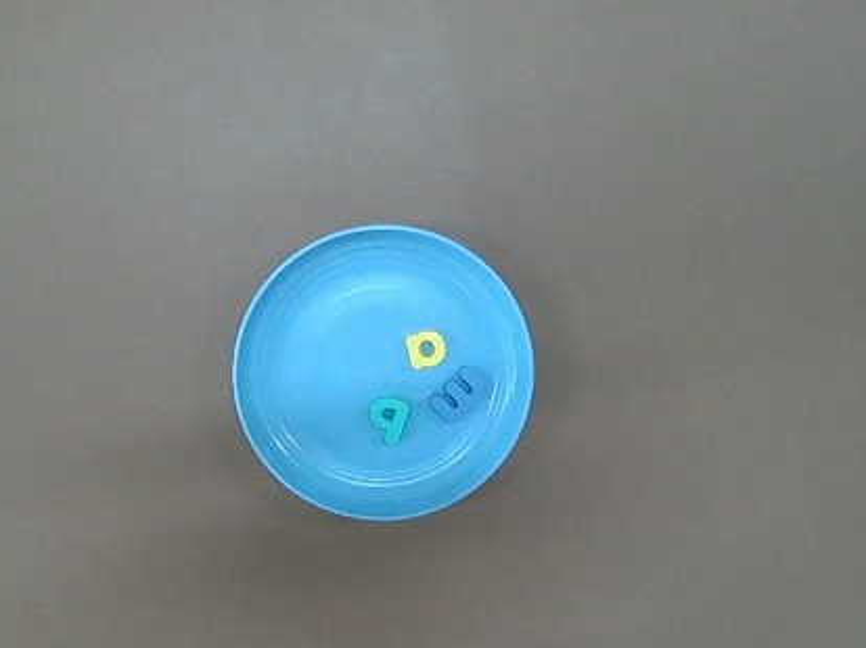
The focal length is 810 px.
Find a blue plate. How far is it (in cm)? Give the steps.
Location: (385, 377)
Edges: (235, 373), (532, 373)
Apparent size = 532 - 235 = 297 px
Actual size ≈ 19.4 cm
Distance = focal length · actual size / apparent size = 810 · 19.4 / 297 = 52.9 cm
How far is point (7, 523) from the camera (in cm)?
57.6
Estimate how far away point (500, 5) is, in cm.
50.9
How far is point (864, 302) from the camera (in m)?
0.543
